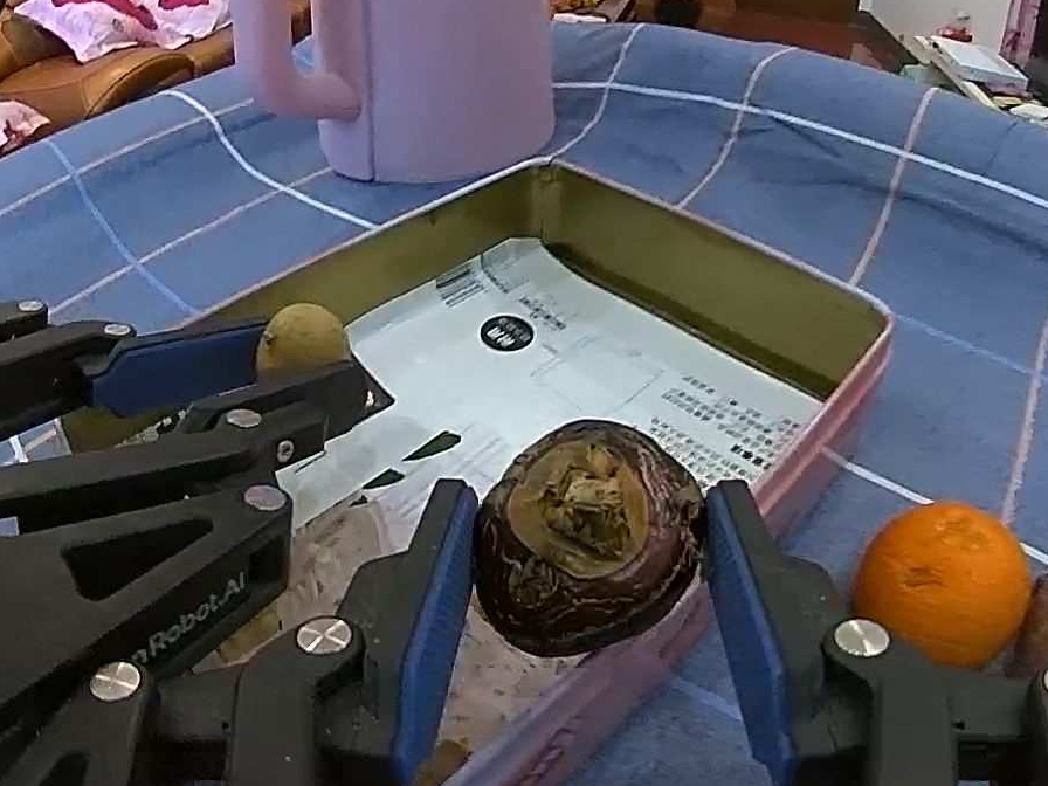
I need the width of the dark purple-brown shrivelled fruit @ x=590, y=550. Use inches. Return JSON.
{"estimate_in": 1.4}
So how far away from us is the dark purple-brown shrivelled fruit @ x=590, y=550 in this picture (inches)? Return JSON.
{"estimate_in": 4.1}
